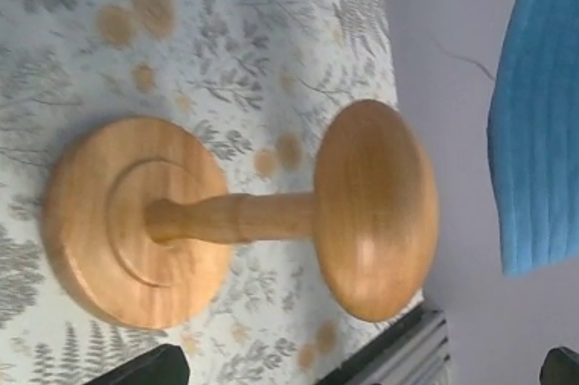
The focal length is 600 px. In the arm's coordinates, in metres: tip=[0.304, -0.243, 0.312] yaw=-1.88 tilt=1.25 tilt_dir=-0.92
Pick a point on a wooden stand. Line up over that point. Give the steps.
Wooden stand: pixel (143, 219)
Spot straight below the gripper: left of the image
Error right in the image ≈ 0.150 m
Error up in the image ≈ 0.063 m
Image right, in the arm's axes = (cos(yaw), sin(yaw)) = (cos(-1.88), sin(-1.88)) = (-0.304, -0.953)
Image up, in the arm's axes = (-sin(yaw), cos(yaw)) = (0.953, -0.304)
Move = error right · image right + error up · image up = 0.150 · (-0.304, -0.953) + 0.063 · (0.953, -0.304) = (0.014, -0.162) m
Goal = tip + move = (0.304, -0.243) + (0.014, -0.162) = (0.318, -0.405) m
Distance to move = √(0.014² + (-0.162)²) = 0.163 m
Lined up to begin with (within 0.02 m)? 0.163 ≥ 0.02, so no
